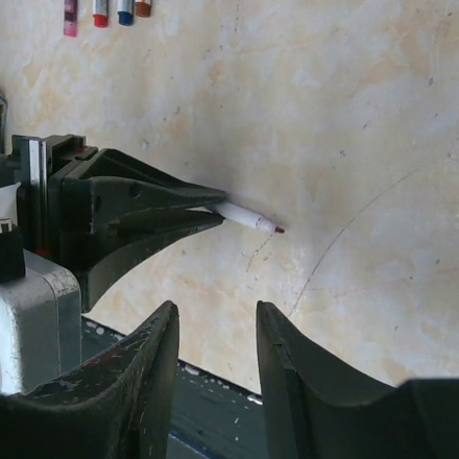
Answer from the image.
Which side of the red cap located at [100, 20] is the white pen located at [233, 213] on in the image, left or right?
right

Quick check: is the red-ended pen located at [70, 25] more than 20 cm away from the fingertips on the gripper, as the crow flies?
yes

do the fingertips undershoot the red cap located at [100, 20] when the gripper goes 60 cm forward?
no

